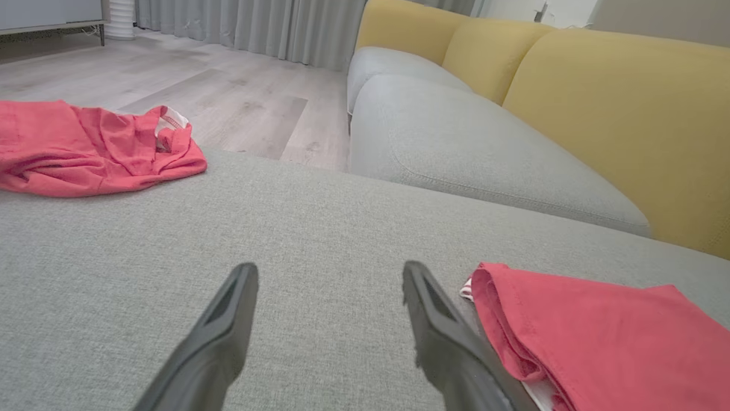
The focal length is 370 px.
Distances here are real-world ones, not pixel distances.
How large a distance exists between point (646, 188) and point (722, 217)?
16.3 cm

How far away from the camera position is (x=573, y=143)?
44.71 inches

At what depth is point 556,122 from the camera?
4.123 ft

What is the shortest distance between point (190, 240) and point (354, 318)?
0.461 ft

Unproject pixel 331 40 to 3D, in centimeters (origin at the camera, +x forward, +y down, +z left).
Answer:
(354.6, -152.8, 31.4)

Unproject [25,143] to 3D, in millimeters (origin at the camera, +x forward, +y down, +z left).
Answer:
(300, -58, 305)

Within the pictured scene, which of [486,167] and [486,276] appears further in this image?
[486,167]

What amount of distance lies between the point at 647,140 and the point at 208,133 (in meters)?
1.420

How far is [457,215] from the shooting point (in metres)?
0.426

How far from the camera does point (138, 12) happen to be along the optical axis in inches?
131.65

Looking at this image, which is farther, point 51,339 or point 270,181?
point 270,181

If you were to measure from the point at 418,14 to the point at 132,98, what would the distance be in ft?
6.331

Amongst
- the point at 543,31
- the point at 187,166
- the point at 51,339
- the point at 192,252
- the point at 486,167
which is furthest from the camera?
the point at 543,31

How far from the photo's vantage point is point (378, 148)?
0.828 m

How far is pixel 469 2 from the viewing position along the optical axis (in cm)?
348.8

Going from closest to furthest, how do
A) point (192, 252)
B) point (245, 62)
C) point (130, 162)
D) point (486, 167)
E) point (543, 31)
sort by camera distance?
point (192, 252)
point (130, 162)
point (486, 167)
point (543, 31)
point (245, 62)

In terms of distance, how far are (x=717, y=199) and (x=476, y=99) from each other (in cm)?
87.0

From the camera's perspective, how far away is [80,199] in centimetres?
29.0

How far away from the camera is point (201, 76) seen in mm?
2281

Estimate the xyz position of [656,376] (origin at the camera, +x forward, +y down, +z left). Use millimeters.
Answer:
(215, 101, -172)

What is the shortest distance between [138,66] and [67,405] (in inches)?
100.15

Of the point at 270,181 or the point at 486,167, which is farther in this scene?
the point at 486,167

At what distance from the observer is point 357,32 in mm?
3522
